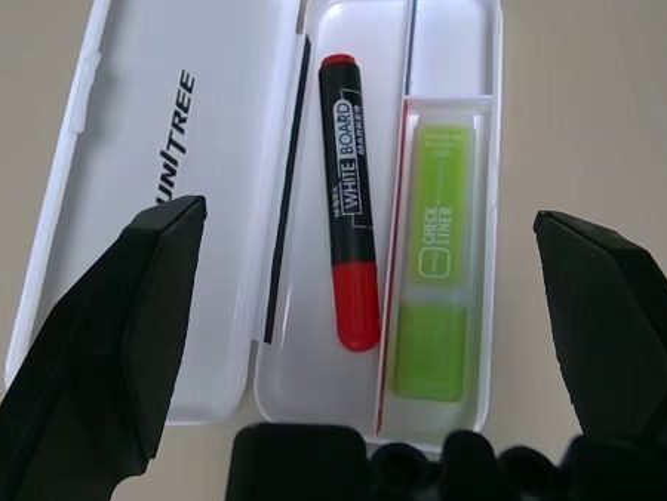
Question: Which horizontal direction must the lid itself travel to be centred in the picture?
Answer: Right.

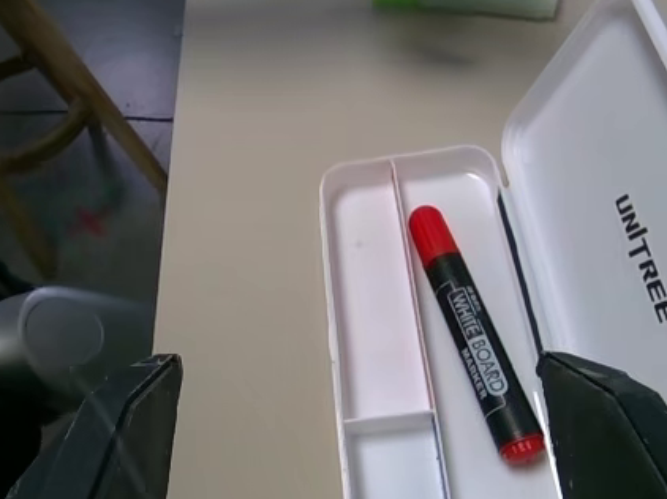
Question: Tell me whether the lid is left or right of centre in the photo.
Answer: Right.

